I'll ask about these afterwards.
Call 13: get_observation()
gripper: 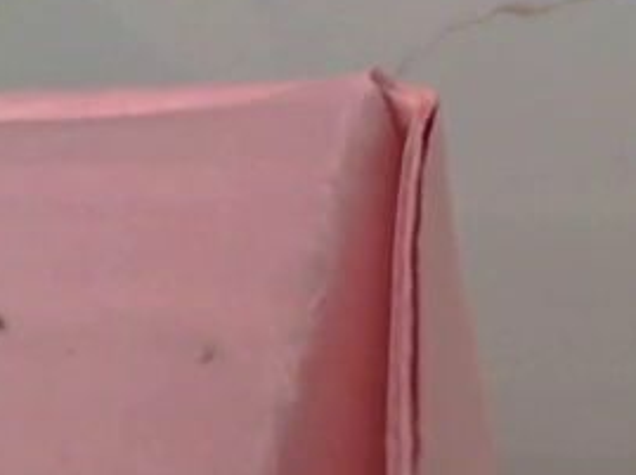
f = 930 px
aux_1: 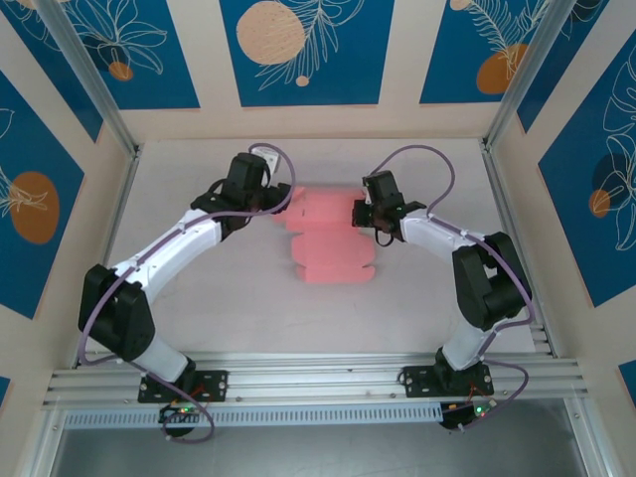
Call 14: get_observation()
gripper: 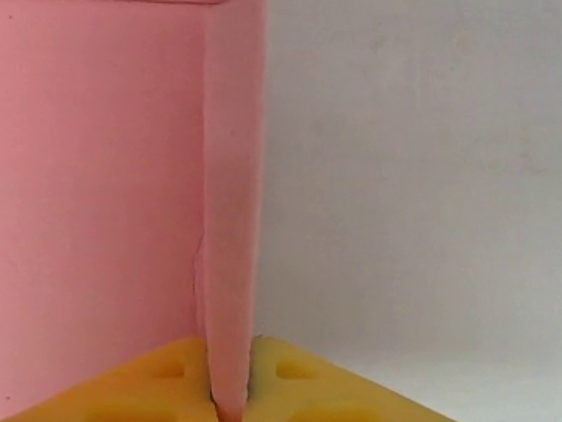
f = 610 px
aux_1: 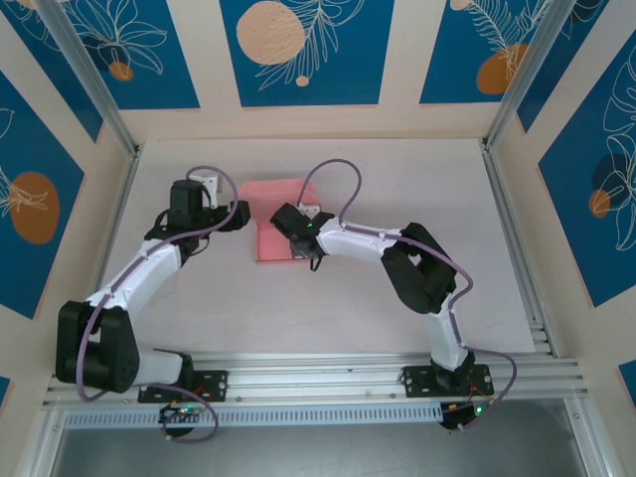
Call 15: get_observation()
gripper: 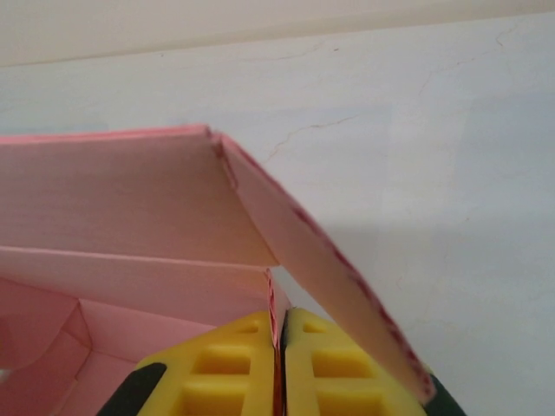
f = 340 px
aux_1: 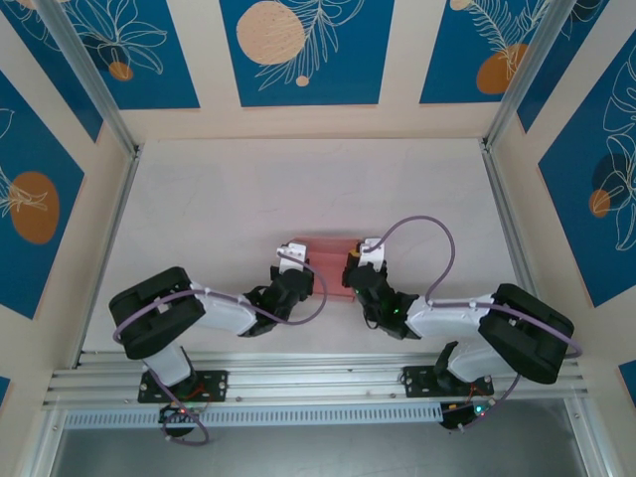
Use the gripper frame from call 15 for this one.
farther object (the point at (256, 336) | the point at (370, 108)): the point at (370, 108)
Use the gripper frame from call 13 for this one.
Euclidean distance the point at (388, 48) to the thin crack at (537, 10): 1.4 inches
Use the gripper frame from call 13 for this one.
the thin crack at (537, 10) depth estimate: 8.0 inches
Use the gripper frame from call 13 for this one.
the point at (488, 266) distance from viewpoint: 7.4 inches
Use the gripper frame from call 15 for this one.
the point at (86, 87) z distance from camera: 19.2 inches
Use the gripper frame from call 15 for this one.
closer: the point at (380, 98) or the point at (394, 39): the point at (380, 98)
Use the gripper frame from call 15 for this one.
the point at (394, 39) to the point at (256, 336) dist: 18.6 inches
